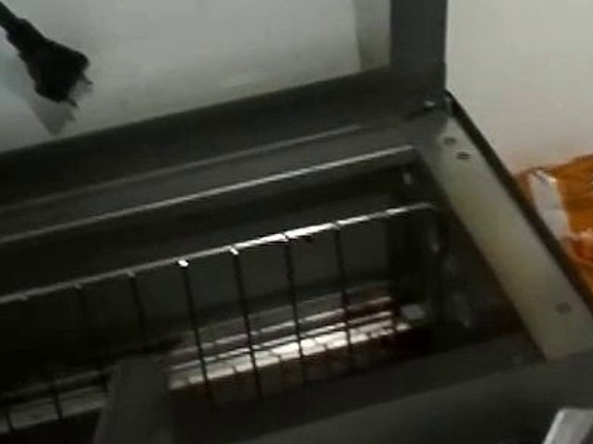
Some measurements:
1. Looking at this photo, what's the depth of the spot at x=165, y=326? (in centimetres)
51.9
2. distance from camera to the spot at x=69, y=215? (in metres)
0.525
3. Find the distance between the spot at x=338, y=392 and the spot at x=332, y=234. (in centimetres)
12.3
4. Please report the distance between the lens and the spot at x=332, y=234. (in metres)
0.523
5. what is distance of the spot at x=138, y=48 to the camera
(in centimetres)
54.5
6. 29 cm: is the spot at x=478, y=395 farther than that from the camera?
Yes.
